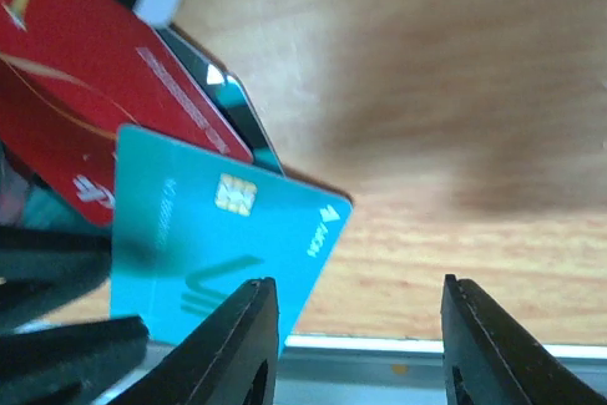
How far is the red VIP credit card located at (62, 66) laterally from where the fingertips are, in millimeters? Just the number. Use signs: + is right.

-61

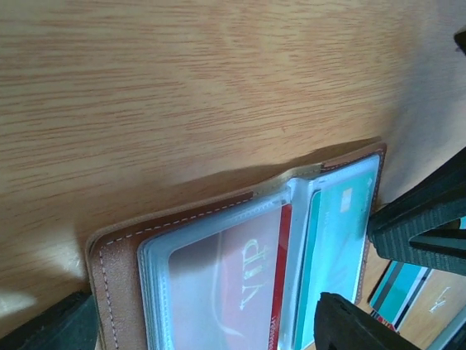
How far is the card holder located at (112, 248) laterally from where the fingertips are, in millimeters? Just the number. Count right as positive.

-27

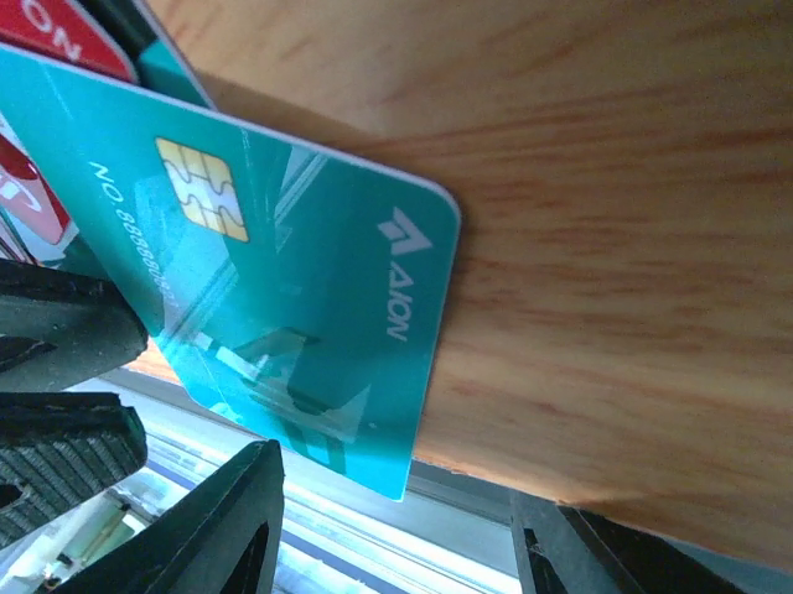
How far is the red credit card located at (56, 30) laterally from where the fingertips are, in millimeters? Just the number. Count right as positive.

-31

